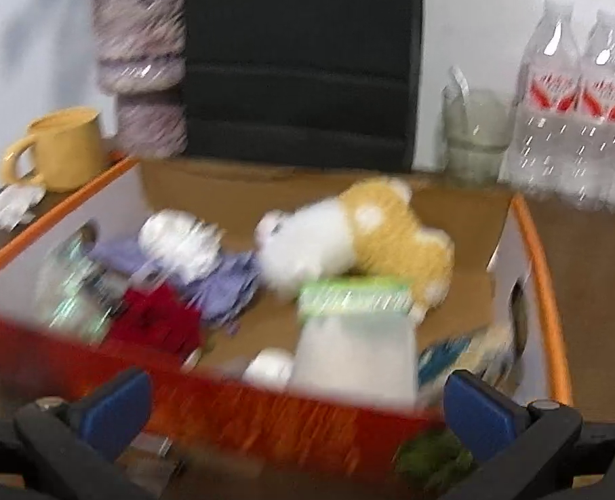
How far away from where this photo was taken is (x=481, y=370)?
0.796ft

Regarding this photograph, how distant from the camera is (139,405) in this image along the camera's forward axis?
11.7cm

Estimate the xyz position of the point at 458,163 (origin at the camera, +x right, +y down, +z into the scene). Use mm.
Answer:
(171, -98, 549)

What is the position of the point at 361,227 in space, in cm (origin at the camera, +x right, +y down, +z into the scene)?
(3.7, -1.5, 34.7)

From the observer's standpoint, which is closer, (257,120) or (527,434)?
(527,434)

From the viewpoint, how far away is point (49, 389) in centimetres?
26.1

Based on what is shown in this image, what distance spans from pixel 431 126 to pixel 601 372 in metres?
0.378

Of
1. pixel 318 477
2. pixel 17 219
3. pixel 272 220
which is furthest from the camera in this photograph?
pixel 17 219

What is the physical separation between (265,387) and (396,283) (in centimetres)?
12.3

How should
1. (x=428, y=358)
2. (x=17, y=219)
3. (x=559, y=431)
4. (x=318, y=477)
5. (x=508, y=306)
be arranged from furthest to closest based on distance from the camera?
(x=17, y=219) → (x=508, y=306) → (x=428, y=358) → (x=318, y=477) → (x=559, y=431)

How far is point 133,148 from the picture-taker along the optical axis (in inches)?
24.25

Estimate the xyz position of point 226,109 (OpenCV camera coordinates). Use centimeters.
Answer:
(-9.0, -15.7, 54.4)

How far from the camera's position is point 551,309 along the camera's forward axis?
0.243 m

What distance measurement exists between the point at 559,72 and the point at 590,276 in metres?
0.220

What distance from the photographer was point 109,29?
0.525 m

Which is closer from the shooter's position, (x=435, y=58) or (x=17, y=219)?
(x=17, y=219)

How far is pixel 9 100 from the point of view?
2.615 ft

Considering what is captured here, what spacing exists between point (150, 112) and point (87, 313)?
14.96 inches

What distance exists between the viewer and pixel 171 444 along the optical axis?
25.1 cm

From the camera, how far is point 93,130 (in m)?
0.554

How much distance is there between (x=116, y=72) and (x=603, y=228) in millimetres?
589

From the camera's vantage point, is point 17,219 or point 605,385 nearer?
point 605,385

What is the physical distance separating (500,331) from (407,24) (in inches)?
12.08
